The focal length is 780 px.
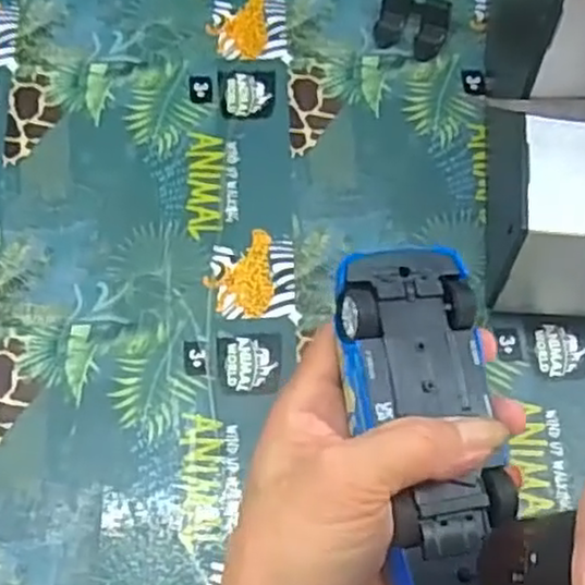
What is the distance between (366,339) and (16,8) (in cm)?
28.9

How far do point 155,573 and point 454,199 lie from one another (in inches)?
8.68

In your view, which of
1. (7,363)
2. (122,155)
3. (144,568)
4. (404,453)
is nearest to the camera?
(404,453)

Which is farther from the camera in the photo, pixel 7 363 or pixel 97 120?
pixel 97 120

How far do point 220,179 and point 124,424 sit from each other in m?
0.129

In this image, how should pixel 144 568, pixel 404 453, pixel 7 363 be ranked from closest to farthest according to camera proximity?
pixel 404 453
pixel 144 568
pixel 7 363

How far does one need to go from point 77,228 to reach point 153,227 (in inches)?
1.38

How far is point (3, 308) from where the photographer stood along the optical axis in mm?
369

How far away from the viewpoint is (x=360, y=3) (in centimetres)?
43.4

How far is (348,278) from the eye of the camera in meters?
0.288

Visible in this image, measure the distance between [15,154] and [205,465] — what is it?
7.34 inches

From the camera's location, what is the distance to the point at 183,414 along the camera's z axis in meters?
0.343

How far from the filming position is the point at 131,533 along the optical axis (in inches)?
12.75

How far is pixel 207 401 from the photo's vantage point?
1.133 feet

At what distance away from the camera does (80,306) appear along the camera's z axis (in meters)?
0.368

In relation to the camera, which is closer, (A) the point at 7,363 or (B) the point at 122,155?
(A) the point at 7,363

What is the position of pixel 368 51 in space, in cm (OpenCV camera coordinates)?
(4.1, -12.7, 42.0)

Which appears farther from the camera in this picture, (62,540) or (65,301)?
(65,301)

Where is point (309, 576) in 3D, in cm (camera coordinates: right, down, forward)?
(0.5, 8.9, 23.7)

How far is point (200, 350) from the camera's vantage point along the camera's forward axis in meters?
0.355

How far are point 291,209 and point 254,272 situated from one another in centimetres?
3.8

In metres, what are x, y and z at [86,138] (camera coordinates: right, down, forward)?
(-0.102, -0.076, 0.405)

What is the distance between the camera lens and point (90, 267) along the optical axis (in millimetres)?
375
